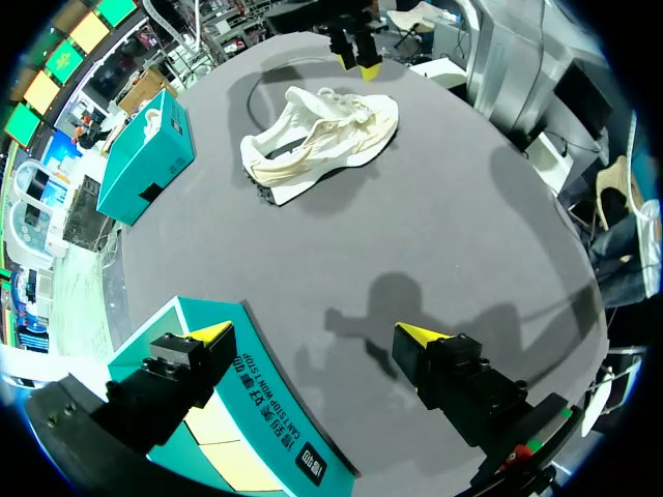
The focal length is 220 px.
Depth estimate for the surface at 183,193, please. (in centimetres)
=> 43.6 centimetres
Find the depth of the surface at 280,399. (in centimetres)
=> 24.0 centimetres
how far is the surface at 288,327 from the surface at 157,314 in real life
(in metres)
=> 0.186 metres
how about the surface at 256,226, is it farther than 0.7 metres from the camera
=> No
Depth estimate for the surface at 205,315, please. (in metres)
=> 0.229 metres
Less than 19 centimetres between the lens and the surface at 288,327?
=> No
